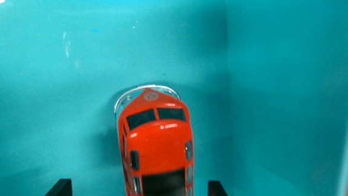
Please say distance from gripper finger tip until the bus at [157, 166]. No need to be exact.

0.04 m

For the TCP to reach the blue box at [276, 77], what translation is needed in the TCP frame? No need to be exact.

0.09 m right, 0.08 m up, 0.01 m back

